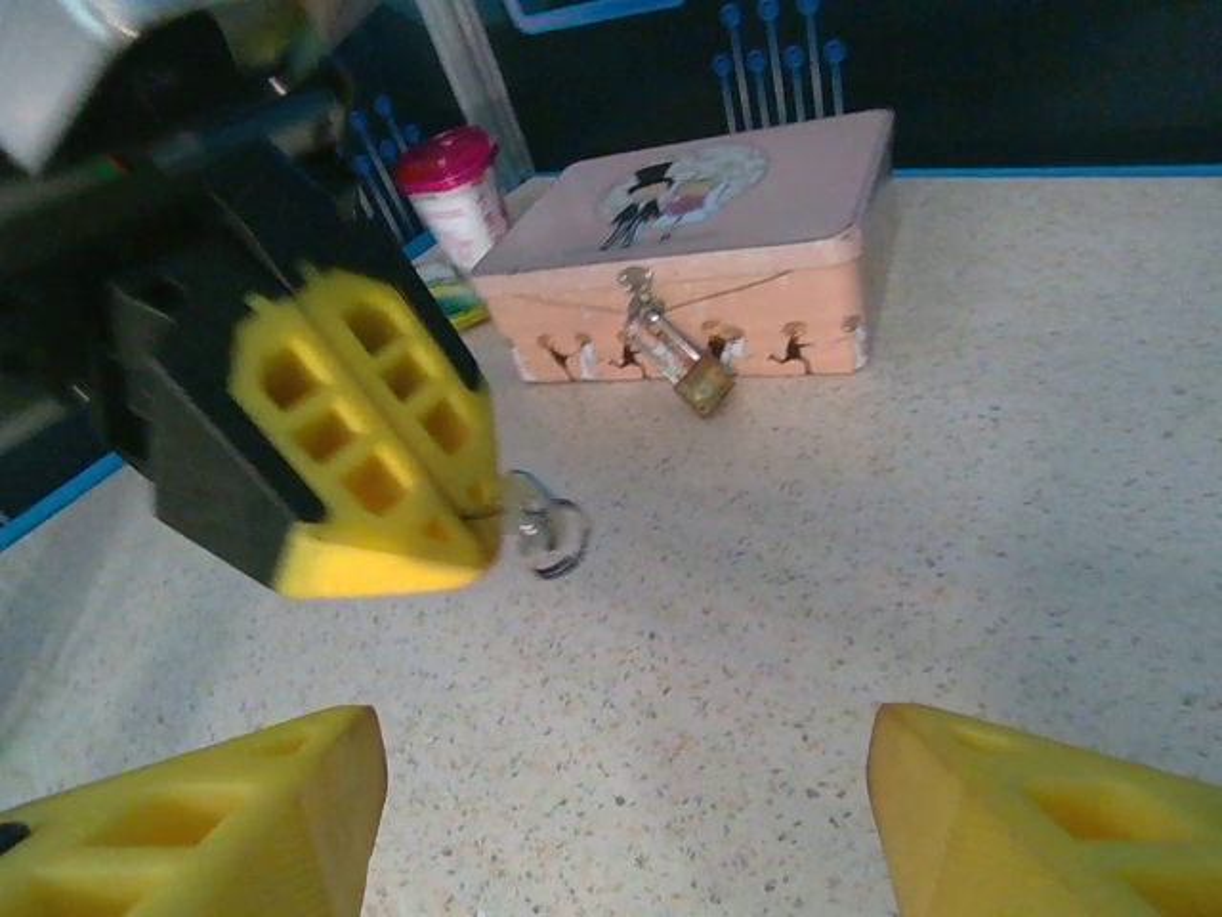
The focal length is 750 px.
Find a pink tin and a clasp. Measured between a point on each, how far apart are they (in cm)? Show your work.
Pink tin: pixel (726, 249), depth: about 40.1 cm
Clasp: pixel (640, 304), depth: about 43.9 cm
Difference across the image: about 5.0 cm
Depth difference = 43.9 - 40.1 = 3.8 cm
Distance = sqrt(difference across the image^2 + depth difference^2) = sqrt(5.0^2 + 3.8^2) = 6.3 cm
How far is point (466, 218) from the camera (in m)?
0.644
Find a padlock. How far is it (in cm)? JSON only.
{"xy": [705, 383], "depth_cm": 43.3}
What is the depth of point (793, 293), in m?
0.401
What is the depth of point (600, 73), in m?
0.765
